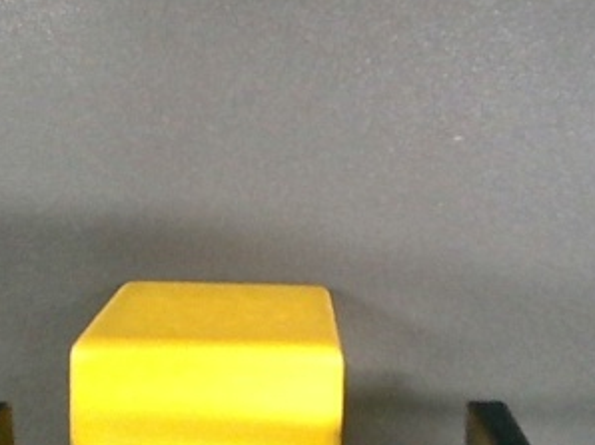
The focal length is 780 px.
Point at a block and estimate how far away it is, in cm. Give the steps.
Pixel: (204, 384)
Edges: (73, 439), (338, 444)
Size in the image = sqrt((338 - 73)**2 + (444 - 439)**2) = 265 px
True size ~ 4.7 cm
Distance from the camera = focal length * true size / size in the image = 780 * 4.7 / 265 = 13.8 cm
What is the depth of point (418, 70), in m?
0.186
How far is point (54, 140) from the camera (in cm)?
18.8
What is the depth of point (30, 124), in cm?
18.8
